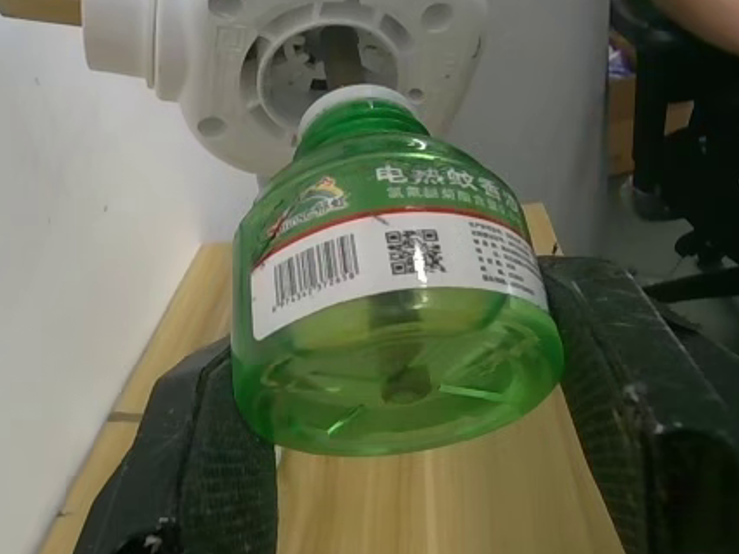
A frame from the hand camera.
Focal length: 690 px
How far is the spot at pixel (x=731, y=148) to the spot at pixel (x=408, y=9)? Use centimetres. 96.5 cm
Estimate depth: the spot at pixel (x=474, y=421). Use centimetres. 9.2 cm
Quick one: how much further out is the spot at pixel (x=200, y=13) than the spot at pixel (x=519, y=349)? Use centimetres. 3.3 cm
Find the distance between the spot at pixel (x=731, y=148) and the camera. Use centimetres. 94.1 cm
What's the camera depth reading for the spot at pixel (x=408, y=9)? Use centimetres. 11.6 cm
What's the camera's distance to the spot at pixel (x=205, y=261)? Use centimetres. 56.3 cm
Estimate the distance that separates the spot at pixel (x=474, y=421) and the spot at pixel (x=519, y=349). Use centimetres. 1.8 cm
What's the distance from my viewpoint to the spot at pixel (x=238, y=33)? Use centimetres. 11.5 cm
